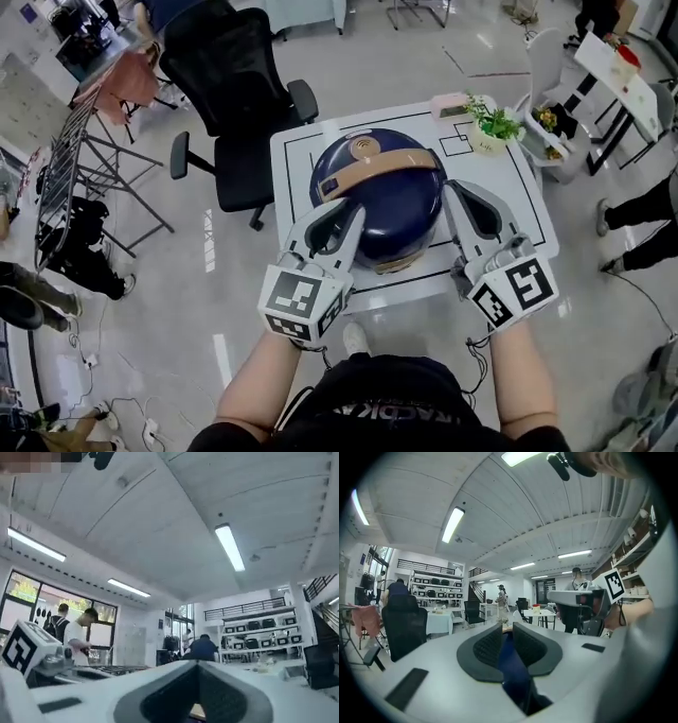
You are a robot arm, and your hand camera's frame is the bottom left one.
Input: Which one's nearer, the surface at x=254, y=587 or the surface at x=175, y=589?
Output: That's the surface at x=254, y=587.
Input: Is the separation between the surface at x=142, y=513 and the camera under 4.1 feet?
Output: no
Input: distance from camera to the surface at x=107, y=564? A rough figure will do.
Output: Approximately 9 feet.
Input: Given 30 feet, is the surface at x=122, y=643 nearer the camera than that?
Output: yes
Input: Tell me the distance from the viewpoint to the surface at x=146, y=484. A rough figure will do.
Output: Approximately 5 feet.
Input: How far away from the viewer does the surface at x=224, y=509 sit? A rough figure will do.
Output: 5 feet or so.
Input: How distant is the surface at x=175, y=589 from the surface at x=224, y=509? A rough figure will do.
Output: Looks like 9 feet.
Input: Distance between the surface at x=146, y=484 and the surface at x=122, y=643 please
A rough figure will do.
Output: Around 14 feet.
